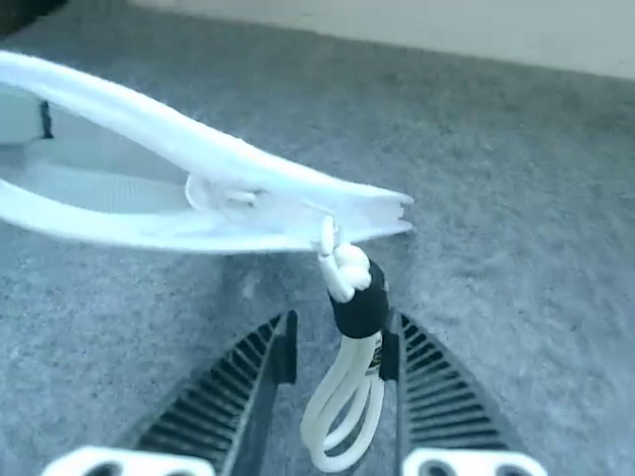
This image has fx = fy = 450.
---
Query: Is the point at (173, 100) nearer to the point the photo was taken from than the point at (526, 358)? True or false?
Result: false
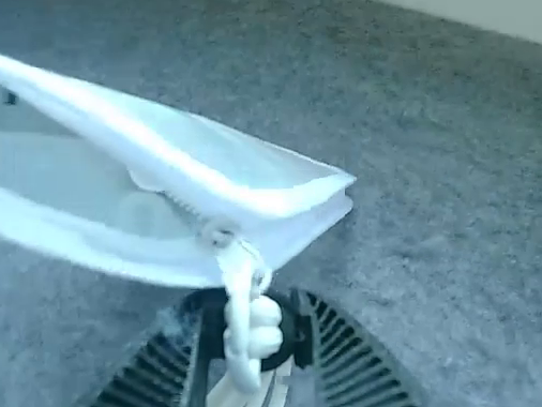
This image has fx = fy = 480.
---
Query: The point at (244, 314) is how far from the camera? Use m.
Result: Its depth is about 0.111 m.
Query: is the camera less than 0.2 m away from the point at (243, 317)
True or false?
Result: true
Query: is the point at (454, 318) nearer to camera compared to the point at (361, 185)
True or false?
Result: true
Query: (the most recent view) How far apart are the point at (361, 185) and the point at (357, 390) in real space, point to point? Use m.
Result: Around 0.203 m, point to point.
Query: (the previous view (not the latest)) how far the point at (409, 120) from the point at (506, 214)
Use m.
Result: About 0.108 m apart.
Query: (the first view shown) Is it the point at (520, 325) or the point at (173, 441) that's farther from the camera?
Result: I'd go with the point at (520, 325).
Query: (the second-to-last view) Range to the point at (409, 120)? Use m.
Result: I'd estimate 0.329 m.
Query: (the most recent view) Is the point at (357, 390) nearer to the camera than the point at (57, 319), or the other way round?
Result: The point at (357, 390) is closer.
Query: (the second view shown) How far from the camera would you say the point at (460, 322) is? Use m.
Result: Looks like 0.233 m.
